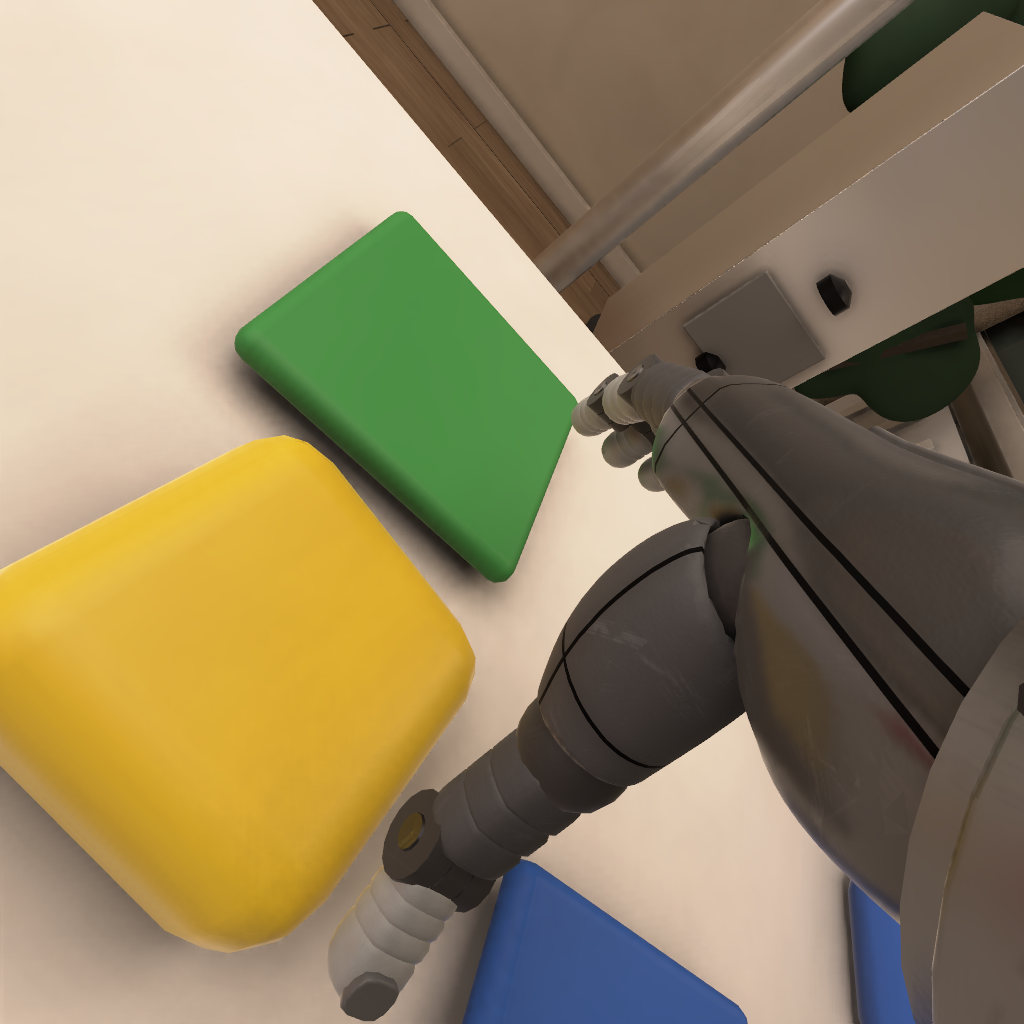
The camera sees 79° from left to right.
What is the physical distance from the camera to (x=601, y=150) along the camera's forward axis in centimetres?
231.9

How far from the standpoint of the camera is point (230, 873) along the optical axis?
0.377 feet

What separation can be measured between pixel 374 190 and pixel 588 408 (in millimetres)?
202

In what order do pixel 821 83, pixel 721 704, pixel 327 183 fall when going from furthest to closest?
pixel 821 83 → pixel 327 183 → pixel 721 704

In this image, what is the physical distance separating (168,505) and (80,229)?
12.1 centimetres

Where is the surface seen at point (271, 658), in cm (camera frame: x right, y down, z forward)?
(-5.1, 3.1, 13.2)

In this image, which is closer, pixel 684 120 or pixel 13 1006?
pixel 13 1006

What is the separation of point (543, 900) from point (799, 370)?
642mm

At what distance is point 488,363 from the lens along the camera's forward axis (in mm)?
280

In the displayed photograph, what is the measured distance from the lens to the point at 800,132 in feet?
6.921

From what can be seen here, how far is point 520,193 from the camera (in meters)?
2.282

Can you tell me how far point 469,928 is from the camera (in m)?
0.193

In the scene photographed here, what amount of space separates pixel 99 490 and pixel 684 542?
161 mm

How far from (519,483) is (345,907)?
0.522 feet

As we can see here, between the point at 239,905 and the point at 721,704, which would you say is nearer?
the point at 721,704

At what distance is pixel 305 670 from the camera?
13.6 centimetres

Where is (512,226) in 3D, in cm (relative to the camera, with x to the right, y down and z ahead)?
(0.2, -98.5, 213.9)

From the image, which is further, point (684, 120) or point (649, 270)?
point (684, 120)

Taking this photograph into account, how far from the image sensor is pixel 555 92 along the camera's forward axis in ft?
7.348

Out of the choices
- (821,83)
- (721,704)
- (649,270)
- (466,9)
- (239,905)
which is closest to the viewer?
(721,704)

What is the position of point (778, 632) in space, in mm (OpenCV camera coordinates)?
(27, 12, 62)

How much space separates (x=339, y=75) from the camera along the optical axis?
1.061ft

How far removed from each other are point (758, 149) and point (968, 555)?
2.610 meters
